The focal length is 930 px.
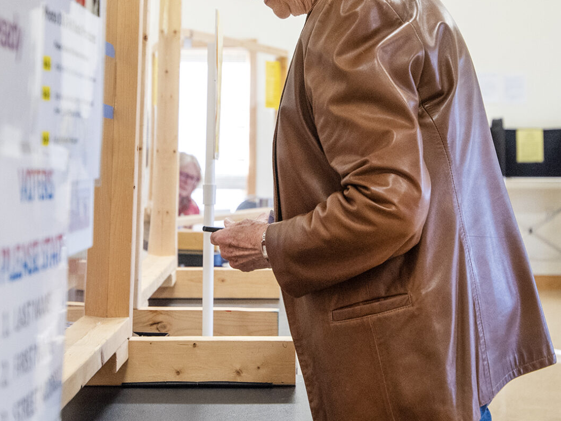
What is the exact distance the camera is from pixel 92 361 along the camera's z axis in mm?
1469

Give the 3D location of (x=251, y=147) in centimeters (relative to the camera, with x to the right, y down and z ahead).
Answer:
(-21, -46, 674)

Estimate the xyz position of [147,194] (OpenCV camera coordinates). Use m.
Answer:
(-0.52, -0.07, 3.61)

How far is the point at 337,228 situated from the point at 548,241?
729cm

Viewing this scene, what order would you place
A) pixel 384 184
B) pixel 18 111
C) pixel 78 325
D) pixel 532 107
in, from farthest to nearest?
pixel 532 107 → pixel 78 325 → pixel 384 184 → pixel 18 111

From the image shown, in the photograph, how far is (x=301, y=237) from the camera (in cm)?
121

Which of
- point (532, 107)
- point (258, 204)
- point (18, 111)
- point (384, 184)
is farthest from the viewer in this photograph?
point (532, 107)

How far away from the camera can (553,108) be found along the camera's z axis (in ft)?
26.6

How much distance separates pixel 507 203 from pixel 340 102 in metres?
0.33

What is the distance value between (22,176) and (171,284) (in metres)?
2.29

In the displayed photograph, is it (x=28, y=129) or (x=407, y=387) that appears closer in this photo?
(x=28, y=129)

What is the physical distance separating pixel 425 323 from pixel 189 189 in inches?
157

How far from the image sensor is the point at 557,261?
8.11 m

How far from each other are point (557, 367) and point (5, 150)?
14.9 feet

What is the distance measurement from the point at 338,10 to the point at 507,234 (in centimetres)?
41

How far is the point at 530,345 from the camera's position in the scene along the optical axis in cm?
137

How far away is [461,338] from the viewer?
124 centimetres

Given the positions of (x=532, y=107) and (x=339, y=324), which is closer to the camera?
(x=339, y=324)

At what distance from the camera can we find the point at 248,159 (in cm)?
804

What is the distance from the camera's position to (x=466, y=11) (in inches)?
316

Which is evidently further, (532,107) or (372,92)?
(532,107)

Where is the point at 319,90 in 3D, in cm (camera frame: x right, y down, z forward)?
(5, -16, 121)

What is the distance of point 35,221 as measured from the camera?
679 mm
